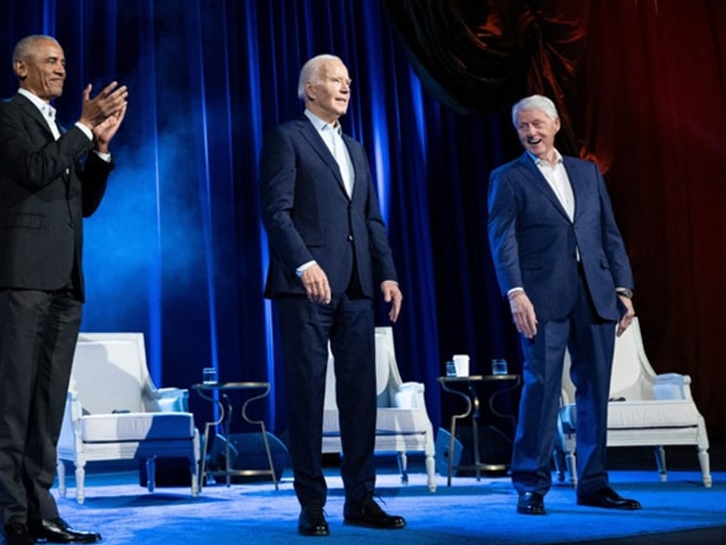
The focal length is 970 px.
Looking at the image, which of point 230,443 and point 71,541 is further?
point 230,443

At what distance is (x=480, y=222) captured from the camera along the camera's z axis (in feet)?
22.9

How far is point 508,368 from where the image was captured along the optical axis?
6.79 meters

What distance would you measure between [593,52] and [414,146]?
142cm

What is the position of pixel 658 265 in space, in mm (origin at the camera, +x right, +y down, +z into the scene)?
(1995, -46, 6550)

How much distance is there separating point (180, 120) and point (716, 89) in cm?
379

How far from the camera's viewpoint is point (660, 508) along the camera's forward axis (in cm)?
339

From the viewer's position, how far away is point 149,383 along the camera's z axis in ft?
17.1

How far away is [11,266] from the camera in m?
2.56

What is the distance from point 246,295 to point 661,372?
288 centimetres

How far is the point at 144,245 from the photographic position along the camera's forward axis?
6.76m

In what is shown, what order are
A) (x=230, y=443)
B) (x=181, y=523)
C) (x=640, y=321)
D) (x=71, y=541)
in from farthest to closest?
(x=640, y=321)
(x=230, y=443)
(x=181, y=523)
(x=71, y=541)

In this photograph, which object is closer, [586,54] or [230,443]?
[230,443]

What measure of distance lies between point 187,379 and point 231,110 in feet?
6.40

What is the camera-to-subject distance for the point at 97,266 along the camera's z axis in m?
6.70

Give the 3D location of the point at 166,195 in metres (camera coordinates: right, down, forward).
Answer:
(-1.39, -0.55, 6.82)

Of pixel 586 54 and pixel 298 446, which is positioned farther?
pixel 586 54

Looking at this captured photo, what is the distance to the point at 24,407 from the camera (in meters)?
2.57

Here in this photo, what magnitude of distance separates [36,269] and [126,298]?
13.8 ft

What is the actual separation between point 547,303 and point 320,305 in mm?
889

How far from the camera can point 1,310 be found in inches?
102

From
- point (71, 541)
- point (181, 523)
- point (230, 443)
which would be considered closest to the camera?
point (71, 541)

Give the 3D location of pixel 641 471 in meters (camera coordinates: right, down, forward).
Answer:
(1.54, 1.10, 5.39)
